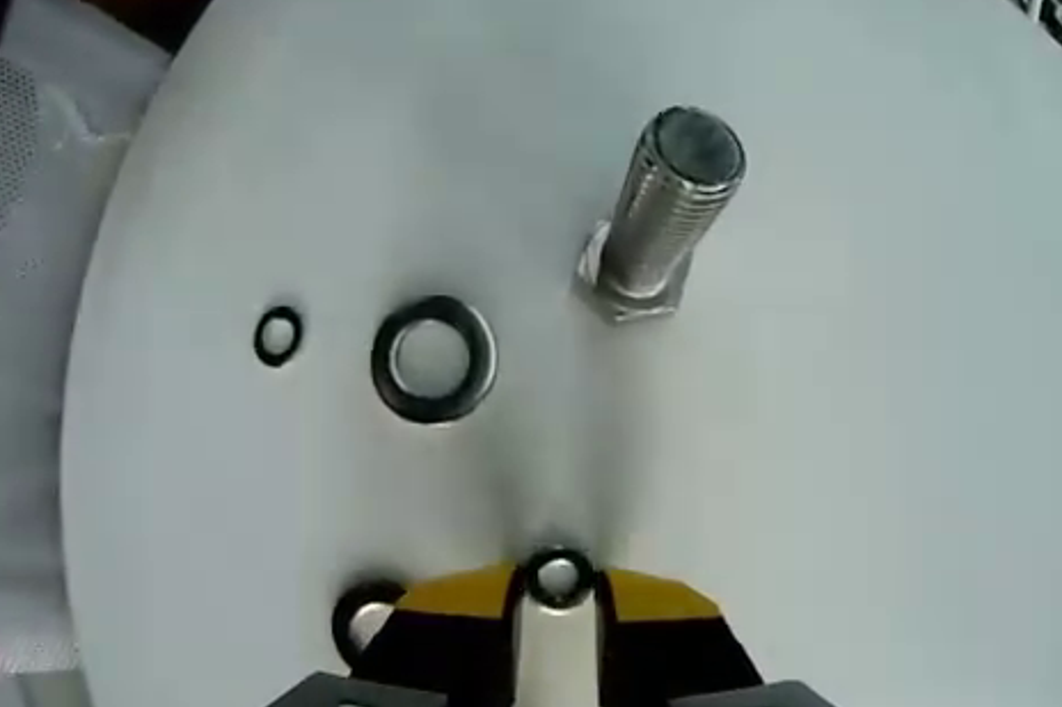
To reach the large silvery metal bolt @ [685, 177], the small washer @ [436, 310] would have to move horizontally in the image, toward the right.
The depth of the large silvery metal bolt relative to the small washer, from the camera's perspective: closer.
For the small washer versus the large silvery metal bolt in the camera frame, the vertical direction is down.
